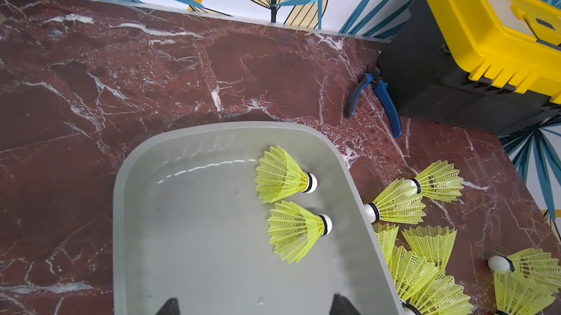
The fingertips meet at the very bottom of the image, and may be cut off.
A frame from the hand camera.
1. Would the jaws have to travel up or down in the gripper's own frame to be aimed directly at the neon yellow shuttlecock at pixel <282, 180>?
down
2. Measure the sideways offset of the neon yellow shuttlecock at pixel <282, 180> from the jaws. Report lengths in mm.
right: 31 mm
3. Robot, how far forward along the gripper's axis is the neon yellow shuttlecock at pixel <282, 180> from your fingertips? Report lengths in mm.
about 189 mm
